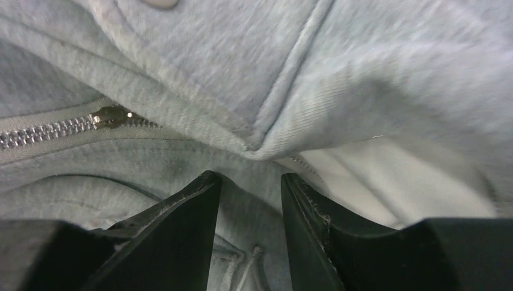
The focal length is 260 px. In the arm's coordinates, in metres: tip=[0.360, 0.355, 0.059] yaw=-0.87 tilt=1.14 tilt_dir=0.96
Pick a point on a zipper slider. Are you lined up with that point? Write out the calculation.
Zipper slider: at (109, 116)
Going straight down, the gripper lands at: (249, 177)
Gap right in the picture ≈ -0.040 m
Gap up in the picture ≈ 0.025 m
Picture right, in the arm's axes = (cos(yaw), sin(yaw)) = (cos(-0.87), sin(-0.87)) = (0.645, -0.764)
Picture up, in the arm's axes = (-sin(yaw), cos(yaw)) = (0.764, 0.645)
Move = gap right × picture right + gap up × picture up = -0.040 × (0.645, -0.764) + 0.025 × (0.764, 0.645) = (-0.007, 0.047) m
Goal = tip + move = (0.360, 0.355) + (-0.007, 0.047) = (0.353, 0.402) m
Length of the move = √((-0.007)² + 0.047²) = 0.048 m
Lined up (within 0.02 m)? 0.048 ≥ 0.02, so no
